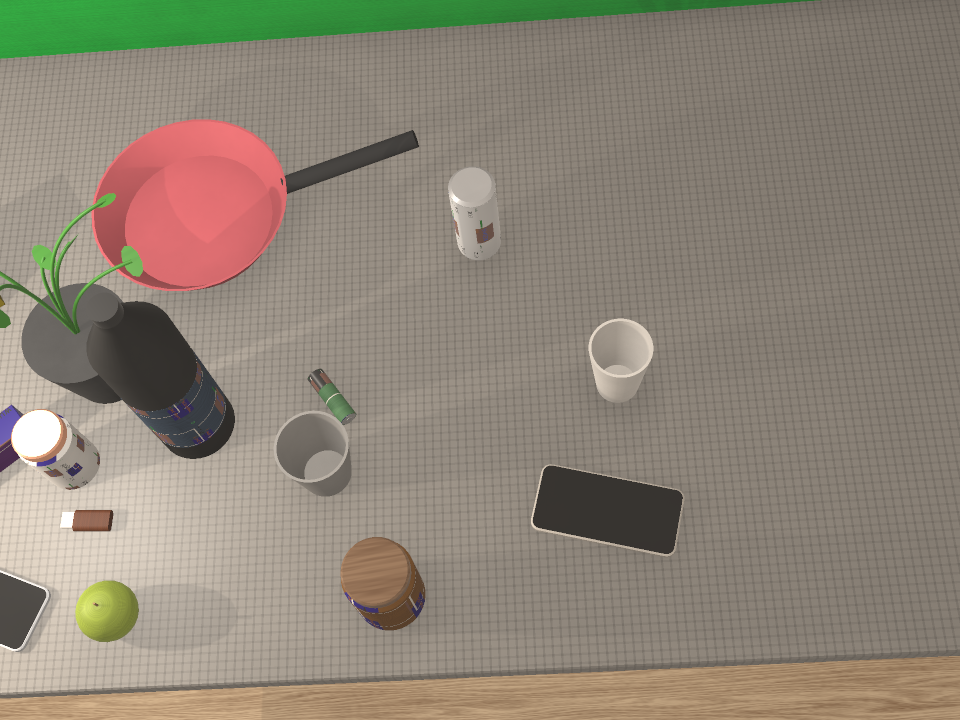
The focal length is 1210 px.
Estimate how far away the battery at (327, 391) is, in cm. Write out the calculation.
Actual size: about 7.4 cm
Endpoints: (313, 372), (350, 421)
Apparent size = sqrt((350 - 313)^2 + (421 - 372)^2) = 61 px
Depth = focal length * actual size / apparent size = 1210 * 7.4 / 61 = 146.8 cm
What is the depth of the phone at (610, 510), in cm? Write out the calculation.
Actual size: about 15.8 cm
Endpoints: (536, 496), (679, 524)
Apparent size = sqrt((679 - 536)^2 + (524 - 496)^2) = 146 px
Depth = focal length * actual size / apparent size = 1210 * 15.8 / 146 = 130.9 cm
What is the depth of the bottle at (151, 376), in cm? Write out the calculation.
Actual size: about 8.5 cm
Endpoints: (125, 401), (187, 343)
Apparent size = sqrt((187 - 125)^2 + (401 - 343)^2) = 85 px
Depth = focal length * actual size / apparent size = 1210 * 8.5 / 85 = 121.0 cm
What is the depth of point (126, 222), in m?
1.506
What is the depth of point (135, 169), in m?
1.514
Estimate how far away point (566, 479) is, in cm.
133.3
